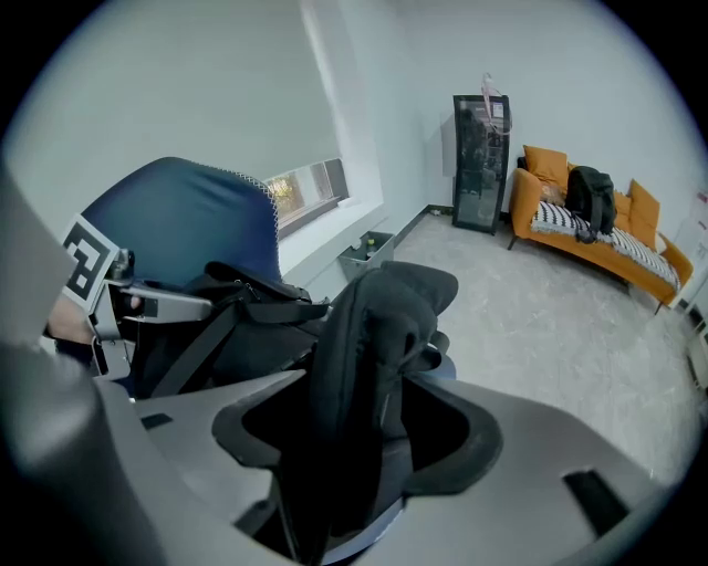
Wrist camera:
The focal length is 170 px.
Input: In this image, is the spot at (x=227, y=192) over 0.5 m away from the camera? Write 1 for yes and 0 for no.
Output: 0
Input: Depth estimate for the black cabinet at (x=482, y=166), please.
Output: 0.838 m, roughly.
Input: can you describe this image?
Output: A fisheye wrist-camera view of a room with a gripper holding or hovering over black fabric items in front, a dark blue chair back on the left, and a sofa and a tall black cabinet against pale walls in the background.
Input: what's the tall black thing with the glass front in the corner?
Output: It looks like a glass-door display cabinet or small fridge.
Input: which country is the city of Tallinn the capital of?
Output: Estonia
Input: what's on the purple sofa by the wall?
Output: The sofa is actually orange, and it has a black backpack, cushions and a striped cover on it.
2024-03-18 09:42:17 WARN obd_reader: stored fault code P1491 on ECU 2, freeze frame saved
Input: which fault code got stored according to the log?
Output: The stored fault code is P1491.
